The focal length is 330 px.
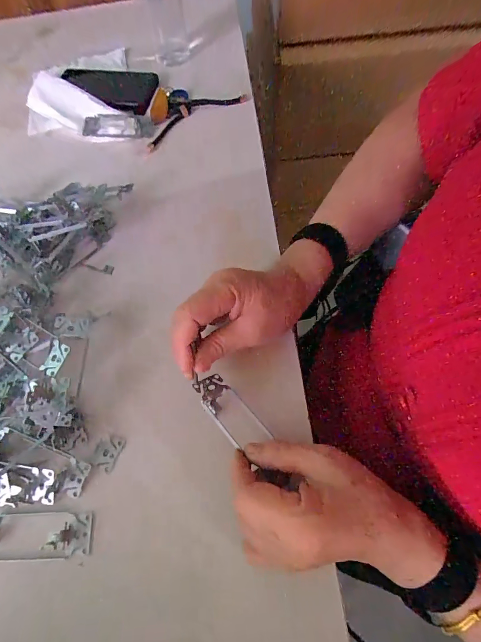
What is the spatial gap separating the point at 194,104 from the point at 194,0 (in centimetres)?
30.6

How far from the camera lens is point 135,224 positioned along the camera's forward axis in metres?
0.424

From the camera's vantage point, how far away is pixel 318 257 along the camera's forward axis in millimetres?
316

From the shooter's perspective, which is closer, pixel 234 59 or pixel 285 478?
pixel 285 478

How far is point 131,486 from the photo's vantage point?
278 millimetres

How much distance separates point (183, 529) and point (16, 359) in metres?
0.225

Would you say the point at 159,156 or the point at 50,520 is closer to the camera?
the point at 50,520

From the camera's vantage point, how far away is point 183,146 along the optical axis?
0.482 m

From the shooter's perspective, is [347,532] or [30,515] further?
[30,515]

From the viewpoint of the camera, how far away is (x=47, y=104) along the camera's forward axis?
1.619 feet

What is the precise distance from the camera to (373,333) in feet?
1.023

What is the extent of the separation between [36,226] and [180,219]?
0.555ft

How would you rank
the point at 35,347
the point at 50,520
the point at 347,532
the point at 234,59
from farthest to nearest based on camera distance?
1. the point at 234,59
2. the point at 35,347
3. the point at 50,520
4. the point at 347,532

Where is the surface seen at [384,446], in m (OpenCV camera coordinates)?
(0.119, 0.106, 0.274)

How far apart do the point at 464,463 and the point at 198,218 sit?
38.2cm

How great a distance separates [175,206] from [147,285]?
12.2cm

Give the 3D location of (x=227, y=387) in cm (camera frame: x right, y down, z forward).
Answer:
(-1.3, 6.5, 31.2)

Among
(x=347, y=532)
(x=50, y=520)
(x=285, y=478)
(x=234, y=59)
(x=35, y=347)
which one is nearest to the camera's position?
(x=347, y=532)

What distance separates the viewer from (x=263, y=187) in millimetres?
469

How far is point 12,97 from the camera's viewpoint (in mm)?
629

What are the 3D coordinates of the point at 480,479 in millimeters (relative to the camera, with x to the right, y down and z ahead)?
(170, 113, 235)

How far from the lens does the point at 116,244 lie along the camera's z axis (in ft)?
1.337

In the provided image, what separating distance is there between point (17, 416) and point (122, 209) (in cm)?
26.8
